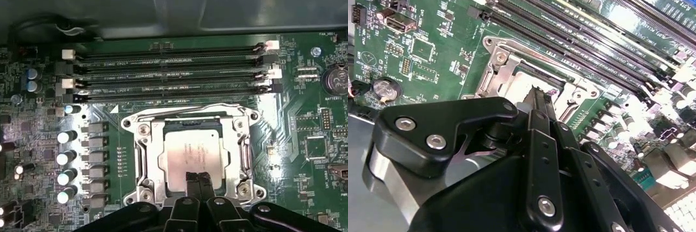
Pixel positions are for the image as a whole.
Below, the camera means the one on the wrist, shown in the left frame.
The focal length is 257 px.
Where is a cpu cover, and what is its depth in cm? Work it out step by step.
Location: (191, 120)
Endpoints: (134, 158), (250, 154)
Apparent size = sqrt((250 - 134)**2 + (158 - 154)**2) = 116 px
Real size ~ 8.3 cm
Depth = focal length * real size / apparent size = 257 * 8.3 / 116 = 18.4 cm
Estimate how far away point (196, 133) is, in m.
0.18
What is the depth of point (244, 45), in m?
0.19
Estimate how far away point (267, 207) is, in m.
0.11
